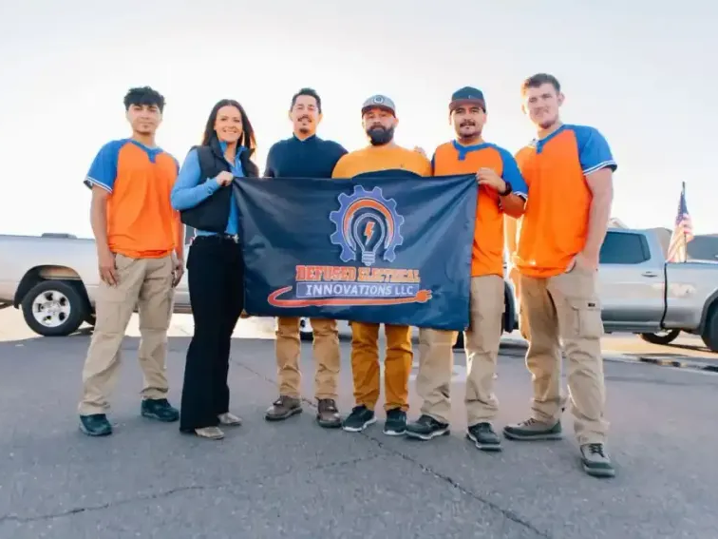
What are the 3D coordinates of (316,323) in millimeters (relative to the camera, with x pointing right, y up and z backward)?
(-312, -400, -4240)

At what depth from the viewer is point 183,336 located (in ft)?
32.0

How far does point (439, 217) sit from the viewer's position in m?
3.88

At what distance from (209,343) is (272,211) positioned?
1.03m

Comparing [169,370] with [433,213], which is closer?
[433,213]

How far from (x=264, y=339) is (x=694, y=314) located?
703 cm

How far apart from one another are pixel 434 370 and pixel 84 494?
2164mm

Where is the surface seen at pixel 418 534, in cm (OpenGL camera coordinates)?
(25, -110, -238)

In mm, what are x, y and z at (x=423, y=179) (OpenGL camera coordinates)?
(437, 614, -3902)

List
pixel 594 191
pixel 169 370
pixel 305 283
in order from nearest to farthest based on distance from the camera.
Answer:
pixel 594 191
pixel 305 283
pixel 169 370

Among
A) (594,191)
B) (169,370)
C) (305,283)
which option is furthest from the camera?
(169,370)

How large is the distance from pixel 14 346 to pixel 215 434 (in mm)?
5547

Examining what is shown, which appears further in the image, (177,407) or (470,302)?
(177,407)

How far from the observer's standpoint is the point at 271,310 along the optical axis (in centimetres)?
410

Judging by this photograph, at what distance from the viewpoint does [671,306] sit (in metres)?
9.26

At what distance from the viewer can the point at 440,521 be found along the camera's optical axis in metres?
2.51

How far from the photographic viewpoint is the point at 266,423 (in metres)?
4.07

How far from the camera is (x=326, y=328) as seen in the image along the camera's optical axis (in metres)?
4.24

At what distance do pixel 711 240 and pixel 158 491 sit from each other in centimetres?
4331

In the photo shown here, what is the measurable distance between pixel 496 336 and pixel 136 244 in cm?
251

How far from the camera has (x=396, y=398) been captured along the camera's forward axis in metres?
3.99

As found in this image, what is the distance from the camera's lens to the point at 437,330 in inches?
152
